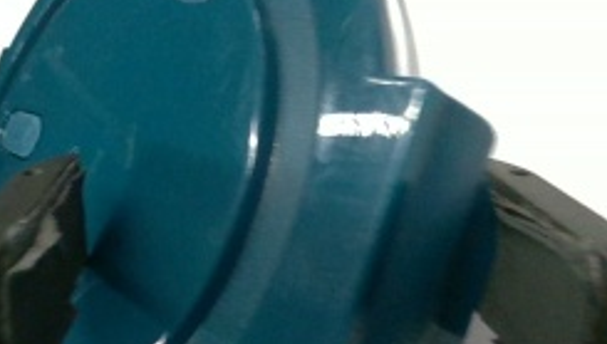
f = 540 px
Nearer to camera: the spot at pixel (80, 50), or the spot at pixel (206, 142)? spot at pixel (206, 142)
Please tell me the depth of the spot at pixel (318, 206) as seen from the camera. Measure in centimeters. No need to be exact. 6
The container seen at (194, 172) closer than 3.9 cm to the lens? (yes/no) No
